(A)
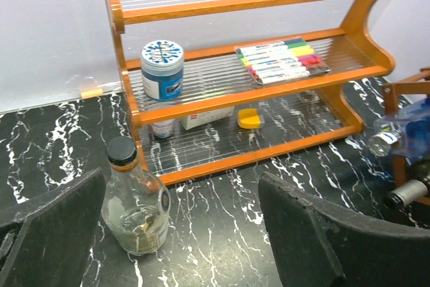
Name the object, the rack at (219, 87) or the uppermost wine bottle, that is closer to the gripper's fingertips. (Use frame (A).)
the rack
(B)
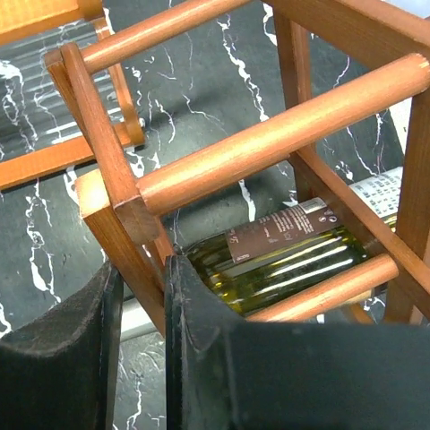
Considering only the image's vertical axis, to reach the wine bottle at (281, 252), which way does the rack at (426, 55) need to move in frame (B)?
down
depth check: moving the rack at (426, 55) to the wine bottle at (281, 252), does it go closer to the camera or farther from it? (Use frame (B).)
farther
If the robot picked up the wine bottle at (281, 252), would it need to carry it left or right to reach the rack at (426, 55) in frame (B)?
right
